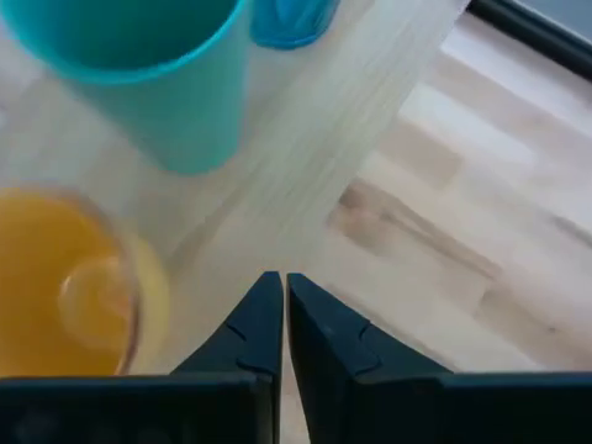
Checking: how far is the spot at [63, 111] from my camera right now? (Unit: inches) It's roughly 9.1in from the lens.
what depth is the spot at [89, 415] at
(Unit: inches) Roughly 1.3in.
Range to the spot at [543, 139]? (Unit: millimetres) Its depth is about 420mm.
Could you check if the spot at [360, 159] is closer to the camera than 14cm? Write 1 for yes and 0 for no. 0
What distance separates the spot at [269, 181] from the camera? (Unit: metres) Depth: 0.239m.
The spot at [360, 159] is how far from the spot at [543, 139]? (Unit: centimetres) Roughly 27.1cm.
